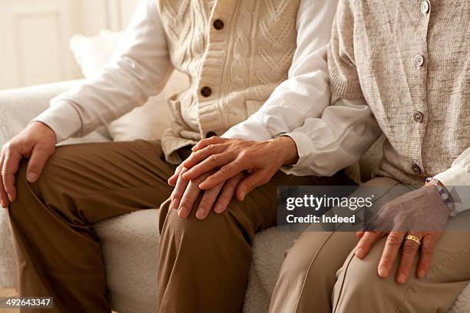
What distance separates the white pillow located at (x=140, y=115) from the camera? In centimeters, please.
259 centimeters
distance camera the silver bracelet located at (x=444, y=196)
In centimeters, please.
186 centimeters
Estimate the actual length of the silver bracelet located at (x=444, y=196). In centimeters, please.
8 centimeters
